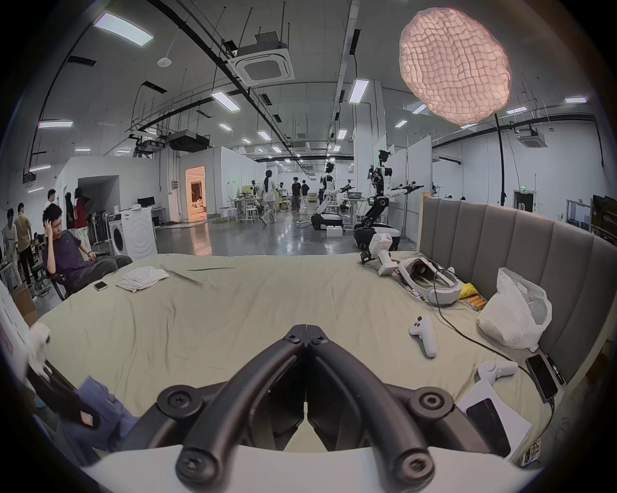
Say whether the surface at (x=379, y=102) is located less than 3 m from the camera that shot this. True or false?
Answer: false
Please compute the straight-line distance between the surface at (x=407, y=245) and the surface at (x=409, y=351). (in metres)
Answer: 2.83 m
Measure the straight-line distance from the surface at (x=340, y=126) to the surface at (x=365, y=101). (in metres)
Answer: 1.49 m
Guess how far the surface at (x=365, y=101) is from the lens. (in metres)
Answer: 4.61 m
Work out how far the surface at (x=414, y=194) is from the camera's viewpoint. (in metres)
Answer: 2.71 m
